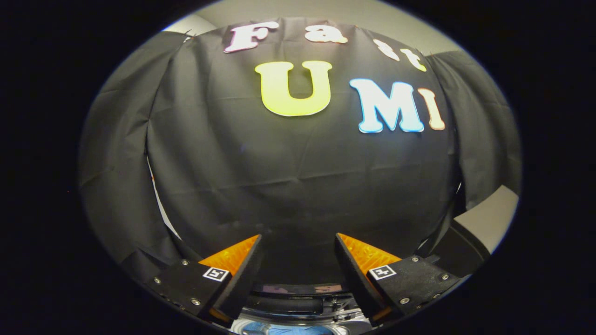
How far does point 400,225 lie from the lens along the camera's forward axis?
68.5 centimetres

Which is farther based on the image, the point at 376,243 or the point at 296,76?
the point at 376,243

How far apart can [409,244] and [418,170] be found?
56.8 cm

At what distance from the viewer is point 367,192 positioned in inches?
25.20

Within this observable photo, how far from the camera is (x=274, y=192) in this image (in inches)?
23.15

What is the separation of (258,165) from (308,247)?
1.588 ft

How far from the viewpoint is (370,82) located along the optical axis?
0.550m

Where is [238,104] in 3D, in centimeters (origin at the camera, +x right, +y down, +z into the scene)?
(-25.5, -31.6, 51.1)

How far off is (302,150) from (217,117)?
1.248 ft

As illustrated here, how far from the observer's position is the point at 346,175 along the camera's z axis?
62.2cm

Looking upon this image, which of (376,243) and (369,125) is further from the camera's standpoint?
(376,243)

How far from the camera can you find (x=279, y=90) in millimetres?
542

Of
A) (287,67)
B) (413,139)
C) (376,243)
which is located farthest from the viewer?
(376,243)

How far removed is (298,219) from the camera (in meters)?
0.621

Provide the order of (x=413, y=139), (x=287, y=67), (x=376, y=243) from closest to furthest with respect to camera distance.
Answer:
1. (x=287, y=67)
2. (x=413, y=139)
3. (x=376, y=243)

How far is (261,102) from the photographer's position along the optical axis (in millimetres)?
540

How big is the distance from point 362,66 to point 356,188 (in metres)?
0.696

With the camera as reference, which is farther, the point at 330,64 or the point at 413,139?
the point at 413,139

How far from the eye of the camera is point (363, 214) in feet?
2.152

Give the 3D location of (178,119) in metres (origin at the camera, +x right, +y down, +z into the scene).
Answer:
(-0.492, -0.247, 0.415)

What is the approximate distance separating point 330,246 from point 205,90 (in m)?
1.008

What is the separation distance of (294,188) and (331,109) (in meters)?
0.405

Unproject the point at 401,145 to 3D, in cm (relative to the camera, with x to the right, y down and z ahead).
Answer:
(46.8, -15.1, 60.4)
